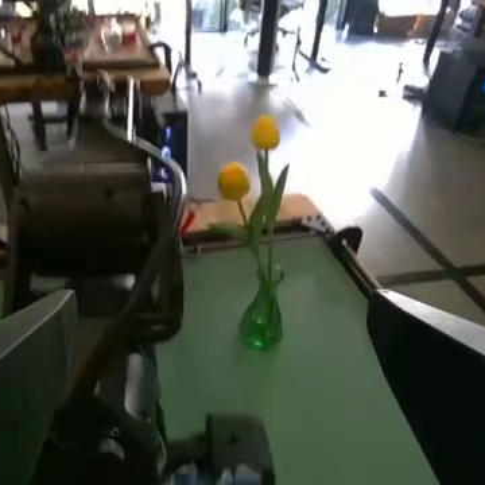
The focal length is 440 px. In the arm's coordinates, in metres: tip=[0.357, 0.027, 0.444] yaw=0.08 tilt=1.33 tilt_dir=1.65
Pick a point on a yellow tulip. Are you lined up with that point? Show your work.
Yellow tulip: at (235, 183)
Where the gripper would land if it went straight down: below the picture
Offset right in the picture ~ 0.031 m
Offset up in the picture ~ 0.314 m
Picture right, in the arm's axes = (cos(yaw), sin(yaw)) = (cos(0.08), sin(0.08)) = (0.997, 0.080)
Picture up, in the arm's axes = (-sin(yaw), cos(yaw)) = (-0.080, 0.997)
Move = offset right * picture right + offset up * picture up = 0.031 * (0.997, 0.080) + 0.314 * (-0.080, 0.997) = (0.006, 0.316) m
Target = tip + move = (0.357, 0.027) + (0.006, 0.316) = (0.363, 0.343) m
Length of the move = sqrt(0.006**2 + 0.316**2) = 0.316 m
Lined up (within 0.02 m)? 0.316 >= 0.02, so no
